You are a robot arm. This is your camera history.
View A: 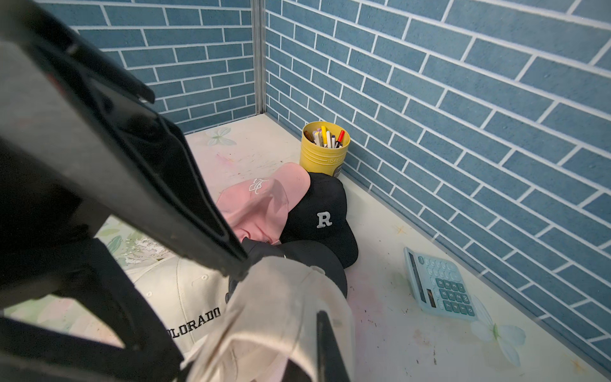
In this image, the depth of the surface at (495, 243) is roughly 47.9 centimetres.
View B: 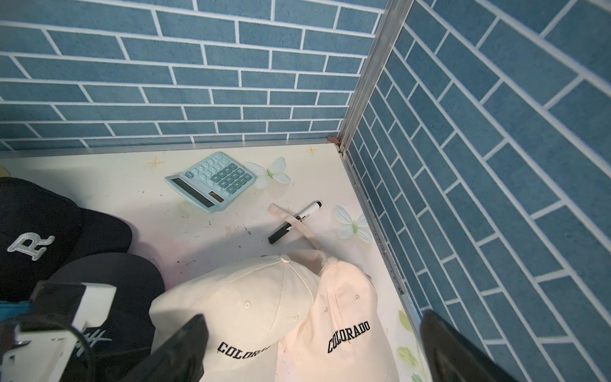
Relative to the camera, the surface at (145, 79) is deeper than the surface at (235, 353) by 17.8 centimetres.
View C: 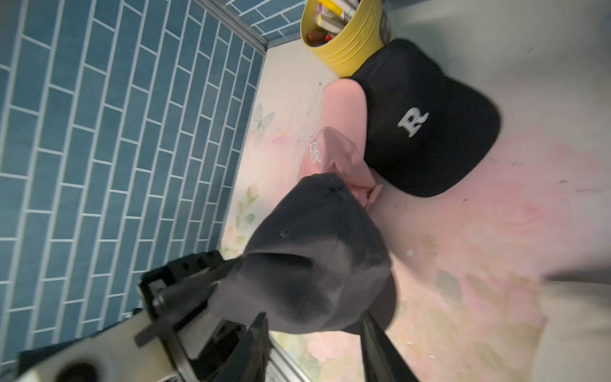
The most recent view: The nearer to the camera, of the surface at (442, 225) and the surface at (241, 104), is the surface at (442, 225).
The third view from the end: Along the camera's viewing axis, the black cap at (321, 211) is 45.4 centimetres out.
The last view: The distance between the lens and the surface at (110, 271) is 59.4 centimetres.
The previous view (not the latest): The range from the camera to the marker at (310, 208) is 51.8 centimetres.
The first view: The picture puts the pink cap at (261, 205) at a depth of 41.2 centimetres.
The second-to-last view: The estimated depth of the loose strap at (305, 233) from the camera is 47.7 centimetres.
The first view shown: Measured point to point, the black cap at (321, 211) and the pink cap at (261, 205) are 12.5 centimetres apart.
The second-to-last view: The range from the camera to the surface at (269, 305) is 26.0 centimetres.
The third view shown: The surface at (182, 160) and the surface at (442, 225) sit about 69.2 centimetres from each other.
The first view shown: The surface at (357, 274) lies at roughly 46.5 centimetres from the camera.
